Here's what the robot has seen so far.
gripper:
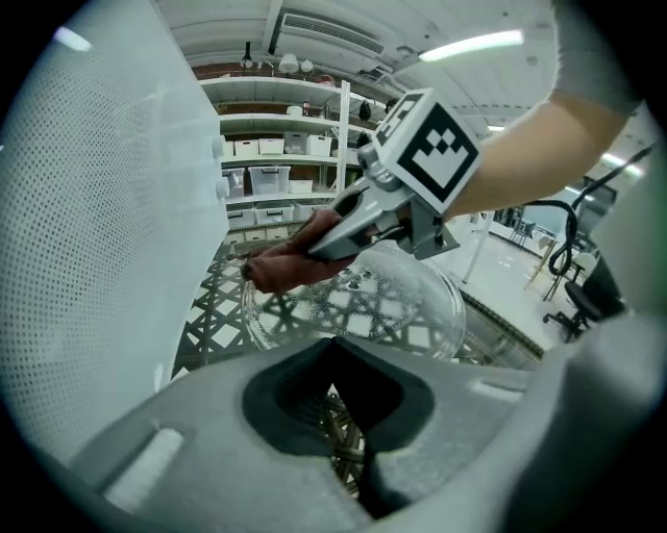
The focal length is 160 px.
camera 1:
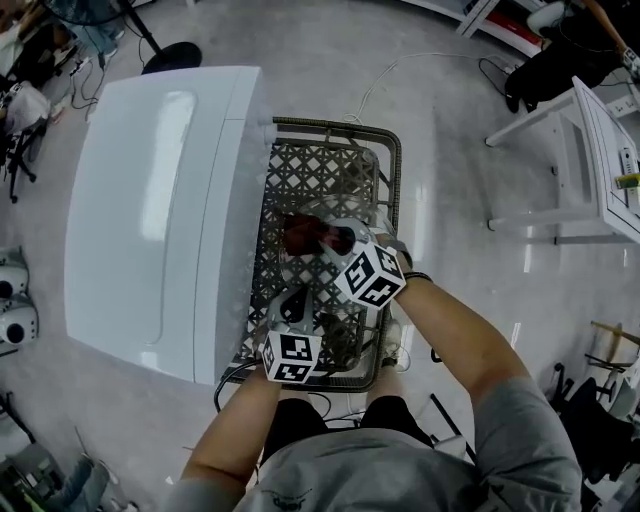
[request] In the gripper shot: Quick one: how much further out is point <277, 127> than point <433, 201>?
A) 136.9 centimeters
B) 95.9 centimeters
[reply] A
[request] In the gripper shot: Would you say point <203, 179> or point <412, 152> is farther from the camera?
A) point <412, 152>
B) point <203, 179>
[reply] B
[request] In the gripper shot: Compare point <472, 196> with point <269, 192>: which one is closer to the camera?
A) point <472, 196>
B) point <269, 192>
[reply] A
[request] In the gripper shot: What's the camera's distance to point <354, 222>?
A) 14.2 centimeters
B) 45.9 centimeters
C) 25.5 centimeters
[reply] A
